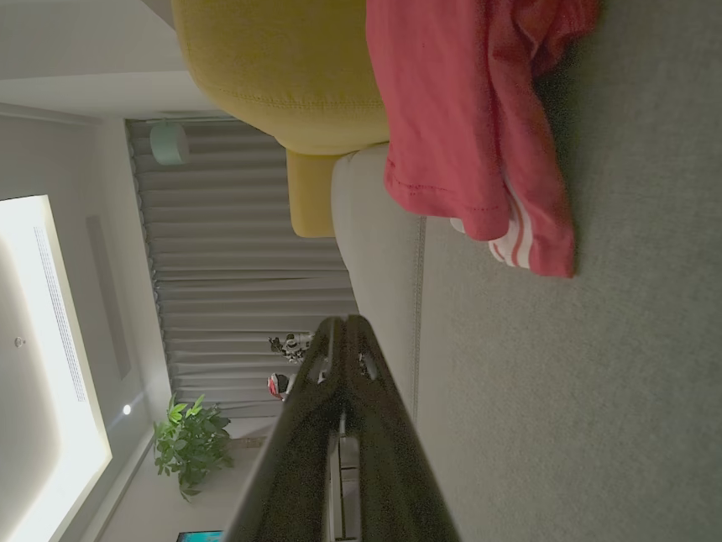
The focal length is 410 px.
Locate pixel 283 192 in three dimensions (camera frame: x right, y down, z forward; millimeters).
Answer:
(-706, -712, 3774)

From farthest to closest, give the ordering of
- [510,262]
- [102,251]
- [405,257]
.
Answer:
[102,251] → [405,257] → [510,262]

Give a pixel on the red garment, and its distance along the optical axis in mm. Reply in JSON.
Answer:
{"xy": [467, 103], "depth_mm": 178}

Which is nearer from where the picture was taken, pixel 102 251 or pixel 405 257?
pixel 405 257

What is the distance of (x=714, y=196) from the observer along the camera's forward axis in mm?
127

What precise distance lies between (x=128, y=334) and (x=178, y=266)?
33.23 inches

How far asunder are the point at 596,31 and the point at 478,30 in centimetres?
5.1

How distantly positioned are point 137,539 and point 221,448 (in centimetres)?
90.8

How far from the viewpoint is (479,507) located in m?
0.289

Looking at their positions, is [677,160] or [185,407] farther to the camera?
[185,407]

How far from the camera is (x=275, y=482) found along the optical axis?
0.197 feet

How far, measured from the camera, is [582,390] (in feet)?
0.601

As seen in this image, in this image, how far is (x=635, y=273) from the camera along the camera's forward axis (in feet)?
0.510

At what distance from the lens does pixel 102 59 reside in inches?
65.97

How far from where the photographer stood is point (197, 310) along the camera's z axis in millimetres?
3970

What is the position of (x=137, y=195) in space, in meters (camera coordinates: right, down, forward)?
(-1.992, -0.673, 3.625)

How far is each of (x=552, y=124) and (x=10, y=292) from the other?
3.220m

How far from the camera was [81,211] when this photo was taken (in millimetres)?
3245
